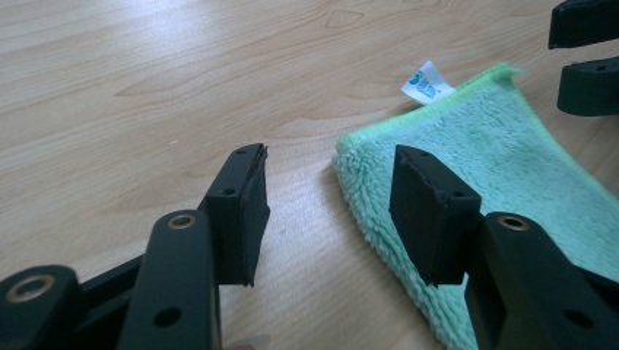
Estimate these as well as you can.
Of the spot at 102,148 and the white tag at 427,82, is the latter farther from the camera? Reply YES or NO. YES
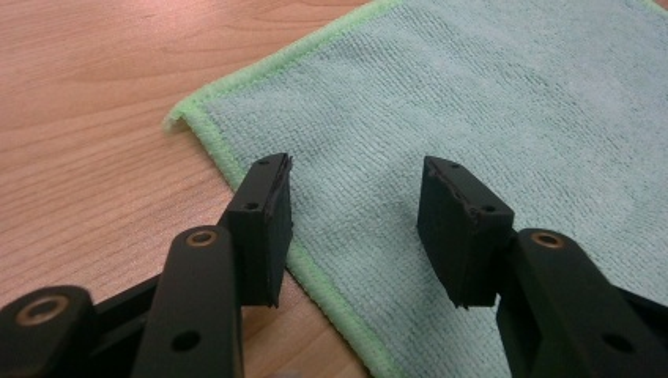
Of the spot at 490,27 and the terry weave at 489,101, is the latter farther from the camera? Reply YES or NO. NO
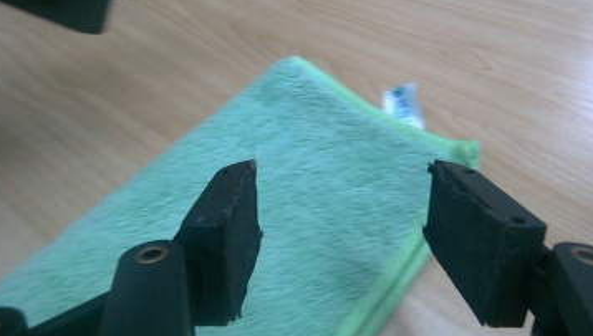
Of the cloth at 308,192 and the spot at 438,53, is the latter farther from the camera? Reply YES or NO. YES
